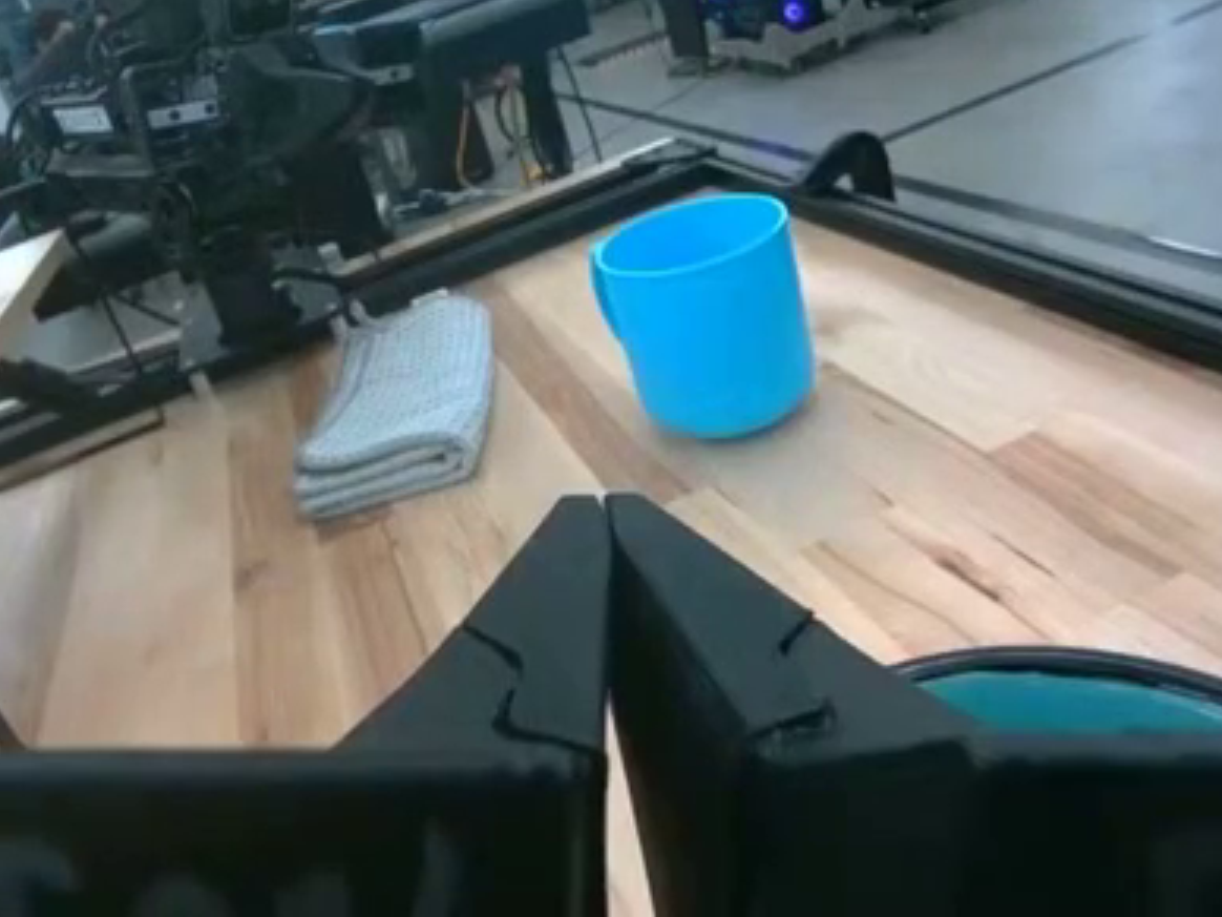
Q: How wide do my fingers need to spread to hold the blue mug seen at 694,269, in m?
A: The blue mug seen at 694,269: about 0.082 metres.
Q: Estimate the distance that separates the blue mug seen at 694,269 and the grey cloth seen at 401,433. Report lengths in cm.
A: 17.3 centimetres or so.
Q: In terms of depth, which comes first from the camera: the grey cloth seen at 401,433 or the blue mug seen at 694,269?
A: The blue mug is in front.
